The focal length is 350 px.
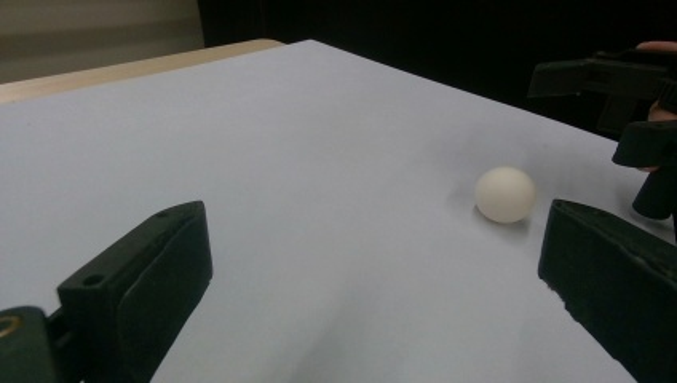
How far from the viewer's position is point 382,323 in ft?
0.596

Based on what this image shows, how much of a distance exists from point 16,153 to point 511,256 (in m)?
0.356

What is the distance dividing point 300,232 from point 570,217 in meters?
0.169

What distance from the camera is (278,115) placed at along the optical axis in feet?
1.133

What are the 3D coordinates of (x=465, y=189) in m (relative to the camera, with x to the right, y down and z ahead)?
(0.106, -0.002, 0.289)

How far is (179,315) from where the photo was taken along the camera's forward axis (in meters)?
0.075

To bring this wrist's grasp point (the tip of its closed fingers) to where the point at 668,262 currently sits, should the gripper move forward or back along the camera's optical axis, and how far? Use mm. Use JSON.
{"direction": "back", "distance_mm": 57}

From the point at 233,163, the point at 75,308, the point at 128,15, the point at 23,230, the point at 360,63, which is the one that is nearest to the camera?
the point at 75,308

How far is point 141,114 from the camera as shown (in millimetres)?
313

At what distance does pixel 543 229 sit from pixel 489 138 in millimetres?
138

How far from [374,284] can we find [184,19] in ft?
5.720

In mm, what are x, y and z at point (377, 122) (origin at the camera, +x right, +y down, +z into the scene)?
(41, -73, 364)

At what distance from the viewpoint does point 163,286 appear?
0.069m

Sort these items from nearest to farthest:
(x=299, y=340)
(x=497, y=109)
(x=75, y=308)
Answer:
(x=75, y=308), (x=299, y=340), (x=497, y=109)

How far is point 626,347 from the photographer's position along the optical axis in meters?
0.063

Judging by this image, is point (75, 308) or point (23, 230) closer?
point (75, 308)

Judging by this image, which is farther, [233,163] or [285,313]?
[233,163]

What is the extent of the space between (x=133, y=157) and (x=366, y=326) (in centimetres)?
21.3

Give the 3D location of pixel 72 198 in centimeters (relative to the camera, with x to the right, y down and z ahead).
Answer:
(-17.1, 0.4, 22.1)

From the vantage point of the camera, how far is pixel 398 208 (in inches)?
10.14

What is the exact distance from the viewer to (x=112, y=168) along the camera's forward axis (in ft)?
0.817

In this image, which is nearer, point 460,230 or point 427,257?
point 427,257

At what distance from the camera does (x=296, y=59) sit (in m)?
0.477

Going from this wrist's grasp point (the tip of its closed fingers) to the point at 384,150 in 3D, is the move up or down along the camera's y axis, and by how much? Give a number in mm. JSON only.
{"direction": "up", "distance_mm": 45}

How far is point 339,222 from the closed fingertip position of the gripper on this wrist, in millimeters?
124

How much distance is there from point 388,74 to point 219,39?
98.2 centimetres

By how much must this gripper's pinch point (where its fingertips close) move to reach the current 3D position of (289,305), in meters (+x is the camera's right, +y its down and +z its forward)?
(-0.035, 0.053, 0.069)
